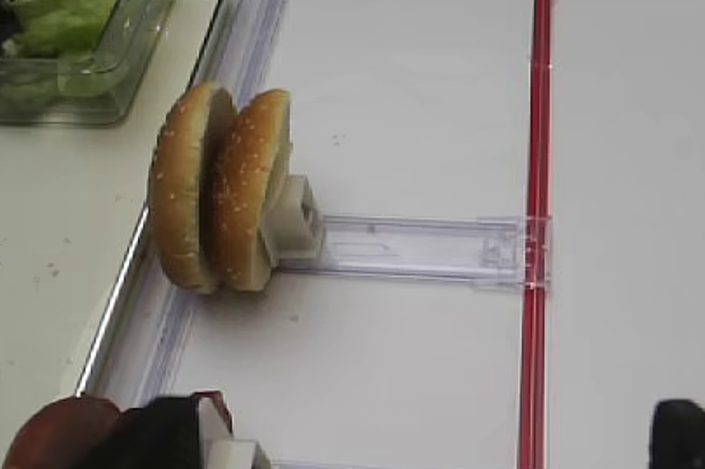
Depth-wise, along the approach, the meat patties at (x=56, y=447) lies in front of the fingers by 145 millimeters.
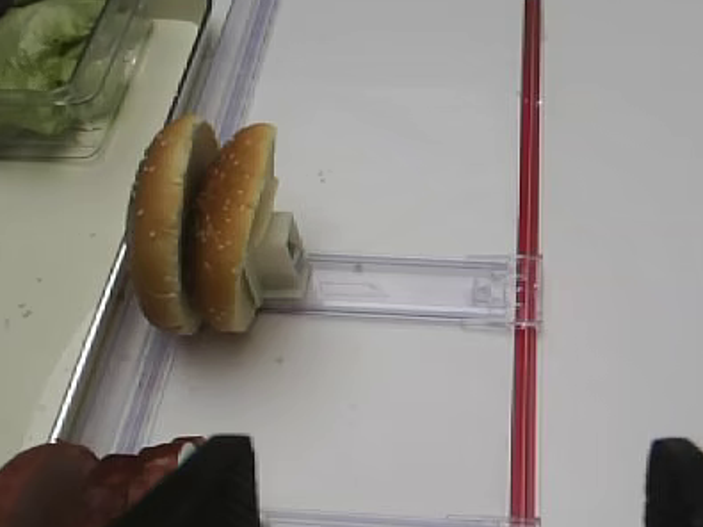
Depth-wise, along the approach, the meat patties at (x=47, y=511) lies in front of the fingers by 136 millimeters.
